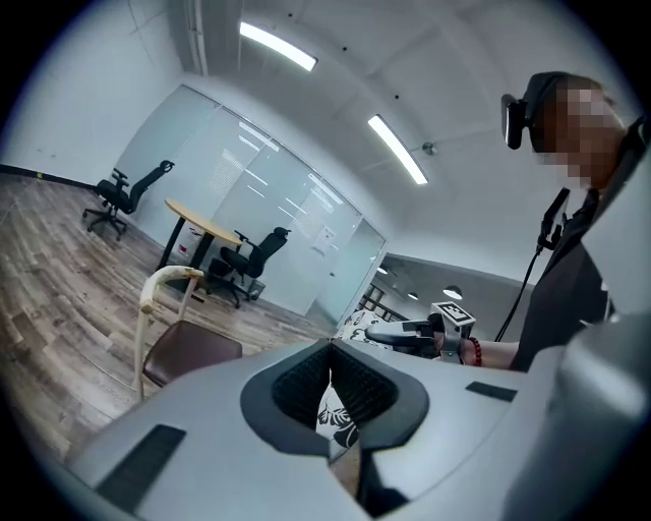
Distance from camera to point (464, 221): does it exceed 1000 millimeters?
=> Yes.
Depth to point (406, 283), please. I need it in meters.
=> Close to 5.045 meters.
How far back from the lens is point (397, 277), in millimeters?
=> The camera is 5168 millimeters from point (397, 277).
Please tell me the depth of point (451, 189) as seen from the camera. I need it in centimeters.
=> It's roughly 236.9 centimeters from the lens.
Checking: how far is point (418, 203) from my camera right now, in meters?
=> I'd say 3.279 meters.
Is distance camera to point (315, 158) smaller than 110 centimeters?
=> No.
